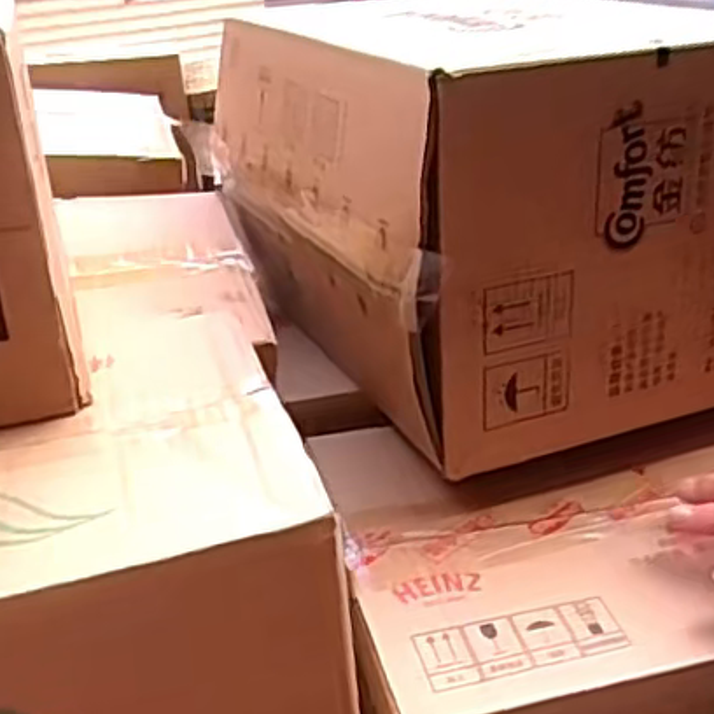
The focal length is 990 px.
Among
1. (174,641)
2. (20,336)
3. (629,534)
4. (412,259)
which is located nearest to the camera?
(174,641)

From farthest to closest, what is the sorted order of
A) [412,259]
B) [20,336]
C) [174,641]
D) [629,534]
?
[629,534] > [412,259] > [20,336] > [174,641]

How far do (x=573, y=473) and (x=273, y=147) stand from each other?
0.940 ft

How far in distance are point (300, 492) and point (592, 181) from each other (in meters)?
0.234

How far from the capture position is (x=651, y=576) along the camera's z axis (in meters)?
0.507

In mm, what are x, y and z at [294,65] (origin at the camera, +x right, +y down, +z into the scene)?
(-38, -180, 614)

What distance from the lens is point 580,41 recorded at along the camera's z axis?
0.564 metres

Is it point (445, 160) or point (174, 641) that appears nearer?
point (174, 641)

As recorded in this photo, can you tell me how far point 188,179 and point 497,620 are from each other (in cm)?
46.0

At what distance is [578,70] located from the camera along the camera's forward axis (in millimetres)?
468

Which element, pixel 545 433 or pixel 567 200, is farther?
pixel 545 433

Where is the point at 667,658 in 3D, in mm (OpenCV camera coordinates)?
(146, 141, 456)

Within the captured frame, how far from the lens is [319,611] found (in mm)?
386

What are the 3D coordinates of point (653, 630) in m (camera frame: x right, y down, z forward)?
(0.143, 0.132, 0.471)

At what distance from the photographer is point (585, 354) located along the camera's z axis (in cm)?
54.3

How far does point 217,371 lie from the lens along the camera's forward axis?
48.4cm

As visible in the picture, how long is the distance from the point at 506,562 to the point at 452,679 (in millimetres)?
82

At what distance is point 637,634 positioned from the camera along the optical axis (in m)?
0.471

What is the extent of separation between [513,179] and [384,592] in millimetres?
215

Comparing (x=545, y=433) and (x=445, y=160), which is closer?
(x=445, y=160)

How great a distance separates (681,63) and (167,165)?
1.410 feet

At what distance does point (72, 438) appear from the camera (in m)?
0.441

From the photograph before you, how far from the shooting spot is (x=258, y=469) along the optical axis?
0.393 m
